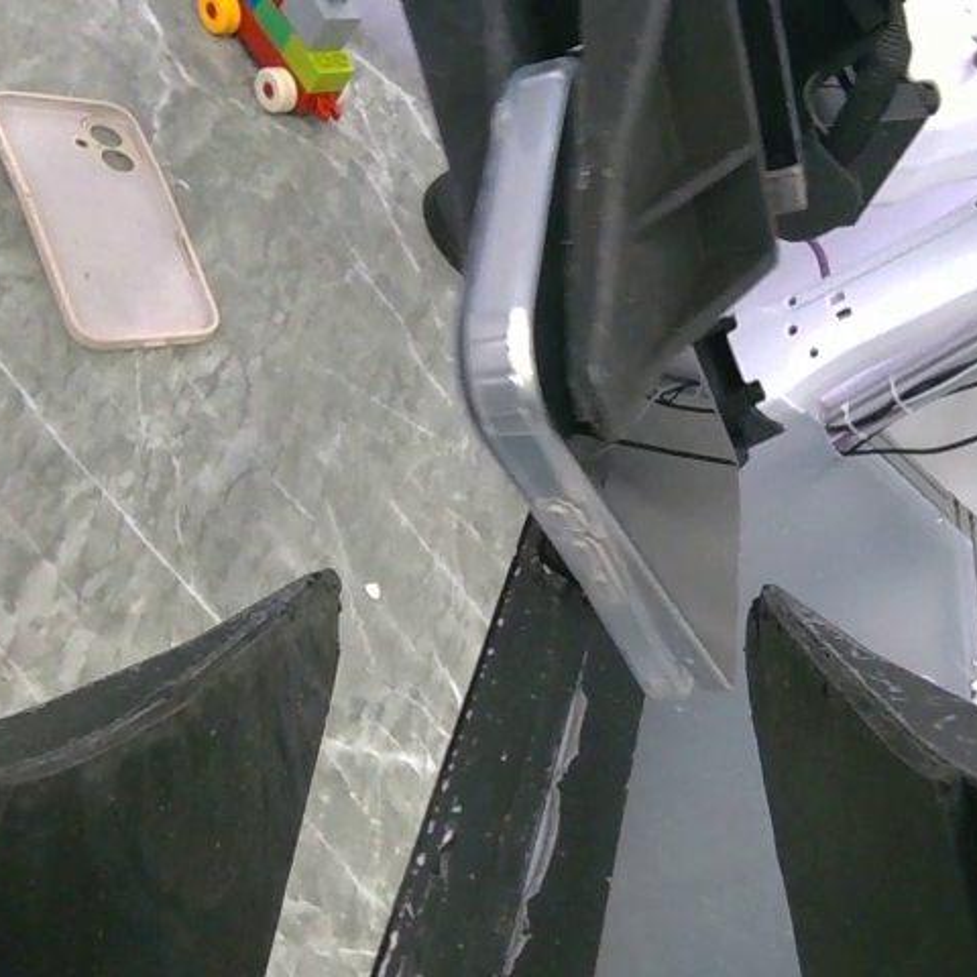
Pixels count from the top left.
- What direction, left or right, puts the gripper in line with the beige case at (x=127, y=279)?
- left
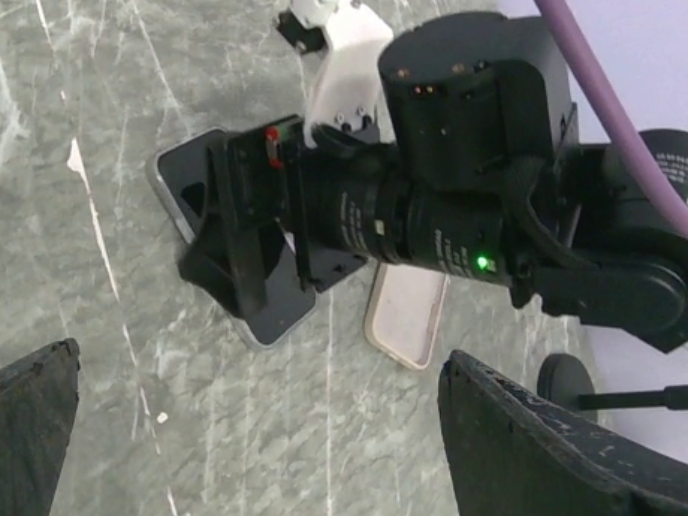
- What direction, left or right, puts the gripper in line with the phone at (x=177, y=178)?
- left
